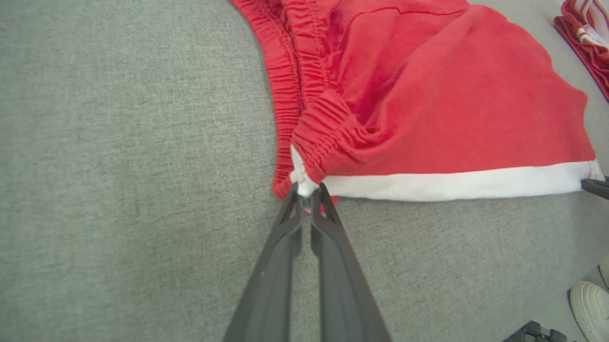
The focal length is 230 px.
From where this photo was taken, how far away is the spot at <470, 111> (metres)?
approx. 0.160m
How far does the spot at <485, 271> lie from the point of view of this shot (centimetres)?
approx. 13.2cm
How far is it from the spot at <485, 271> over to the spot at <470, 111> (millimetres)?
approx. 106mm
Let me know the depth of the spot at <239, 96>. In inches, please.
approx. 4.8in
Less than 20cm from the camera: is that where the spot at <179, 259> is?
yes
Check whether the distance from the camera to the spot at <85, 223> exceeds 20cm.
no
